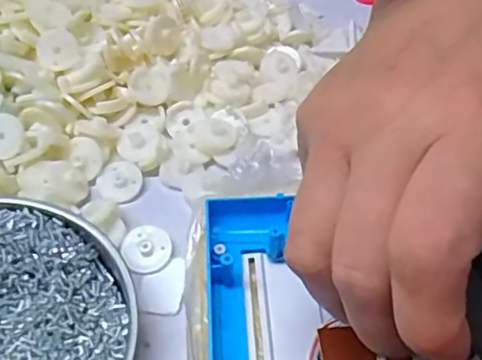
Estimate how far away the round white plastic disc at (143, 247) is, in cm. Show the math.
Edge pixels: (120, 249), (172, 249)
Real span: about 2.5 cm
Apparent span = 172 - 120 = 52 px
Focal length: about 590 px
Distance from the camera = focal length * real span / apparent span = 590 * 2.5 / 52 = 28.4 cm
